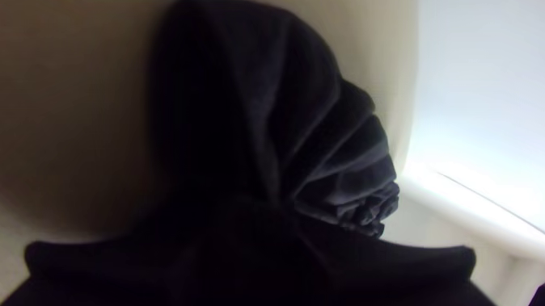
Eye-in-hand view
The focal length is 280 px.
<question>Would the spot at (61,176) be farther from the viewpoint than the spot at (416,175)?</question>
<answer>No.</answer>
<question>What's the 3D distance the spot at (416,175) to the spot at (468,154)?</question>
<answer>The distance is about 0.634 meters.</answer>
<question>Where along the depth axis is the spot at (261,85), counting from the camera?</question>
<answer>It's about 0.087 meters away.</answer>
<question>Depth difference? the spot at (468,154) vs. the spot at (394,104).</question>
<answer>0.446 meters farther.</answer>
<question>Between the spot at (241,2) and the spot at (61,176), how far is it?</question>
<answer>It's about 0.075 meters.</answer>
